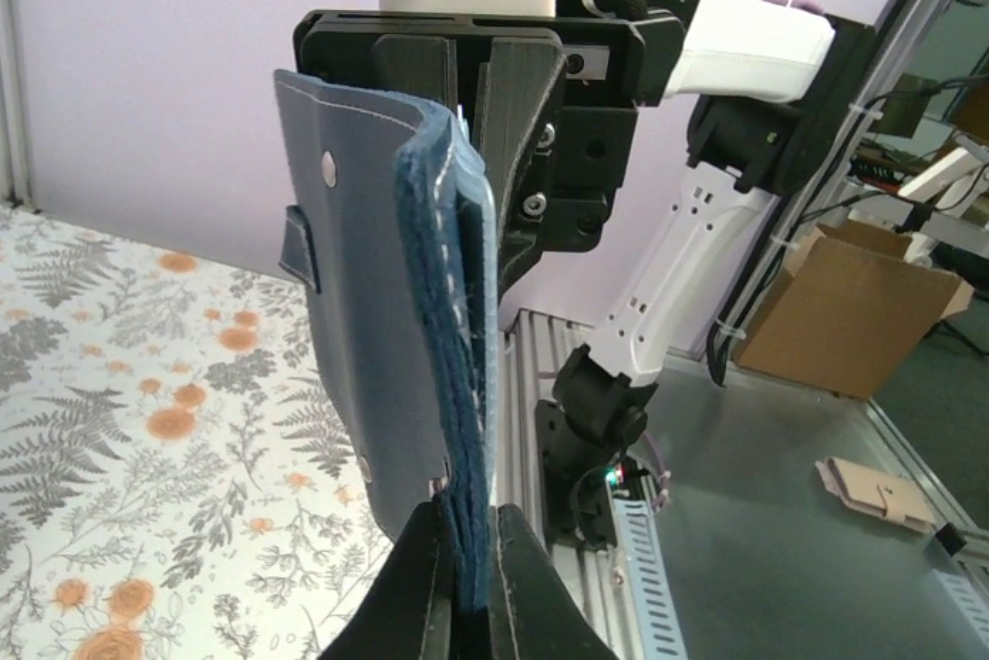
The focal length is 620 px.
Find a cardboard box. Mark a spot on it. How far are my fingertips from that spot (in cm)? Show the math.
Where the fingertips would meet: pixel (470, 539), depth: about 9.5 cm
Cardboard box: pixel (851, 307), depth: about 86.4 cm
Forward = object depth - fingertip depth = 86.4 - 9.5 = 76.9 cm
Right of the fingertips: about 55.5 cm
Down from the fingertips: about -4.7 cm
Total distance = sqrt(forward^2 + right^2 + down^2) = sqrt(76.9^2 + 55.5^2 + (-4.7)^2) = 95.0 cm
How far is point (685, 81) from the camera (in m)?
0.333
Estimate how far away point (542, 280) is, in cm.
89.9
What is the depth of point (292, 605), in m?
0.459
